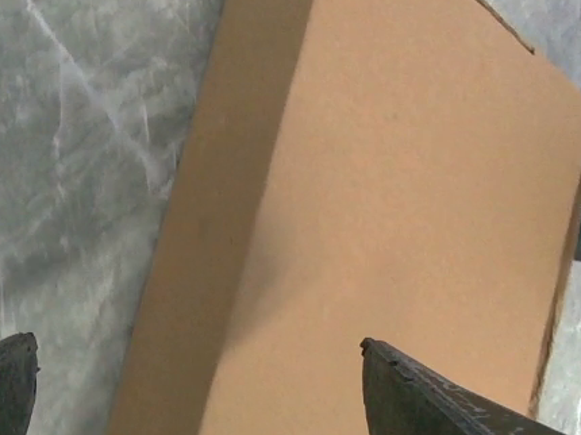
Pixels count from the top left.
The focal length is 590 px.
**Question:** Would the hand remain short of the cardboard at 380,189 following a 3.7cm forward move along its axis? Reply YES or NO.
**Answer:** YES

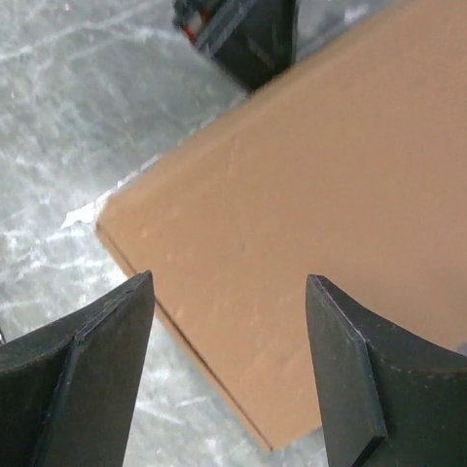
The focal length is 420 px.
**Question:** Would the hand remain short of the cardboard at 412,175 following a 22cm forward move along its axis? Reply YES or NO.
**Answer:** NO

